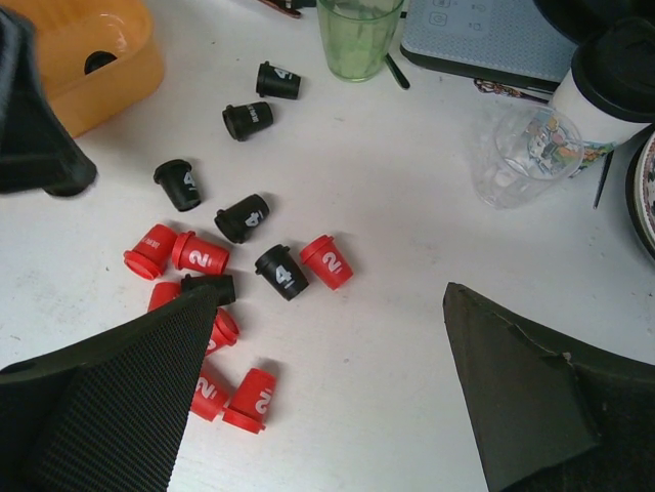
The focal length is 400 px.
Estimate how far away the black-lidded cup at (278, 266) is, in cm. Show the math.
Physical size ≈ 4.4 cm
Edges: (265, 253), (302, 290)
Apparent size = √((302 − 265)² + (290 − 253)²) = 52 px
Distance = focal length × physical size / apparent size = 400 × 4.4 / 52 = 33.8 cm
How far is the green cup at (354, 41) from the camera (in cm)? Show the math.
Physical size ≈ 6.5 cm
Edges: (322, 41), (390, 41)
Apparent size = 390 − 322 = 68 px
Distance = focal length × physical size / apparent size = 400 × 6.5 / 68 = 38.2 cm
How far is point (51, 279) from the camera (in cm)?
36.3
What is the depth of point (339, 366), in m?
0.34
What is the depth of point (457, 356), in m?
0.14
